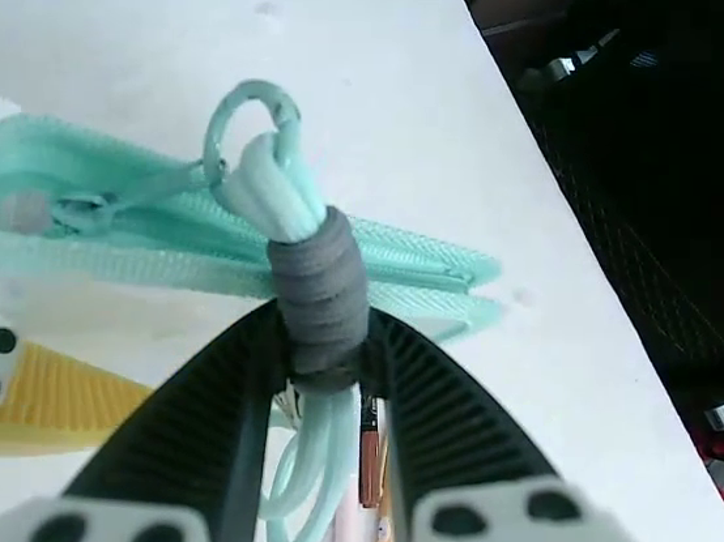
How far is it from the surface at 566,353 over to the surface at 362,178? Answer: 0.208 metres
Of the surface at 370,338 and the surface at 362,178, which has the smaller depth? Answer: the surface at 370,338
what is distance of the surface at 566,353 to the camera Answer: 0.458 metres
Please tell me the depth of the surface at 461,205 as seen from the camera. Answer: 0.465 metres
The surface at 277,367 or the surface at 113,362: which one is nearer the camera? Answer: the surface at 277,367
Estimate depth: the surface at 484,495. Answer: 0.086 metres
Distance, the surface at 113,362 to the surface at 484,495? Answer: 0.264 metres
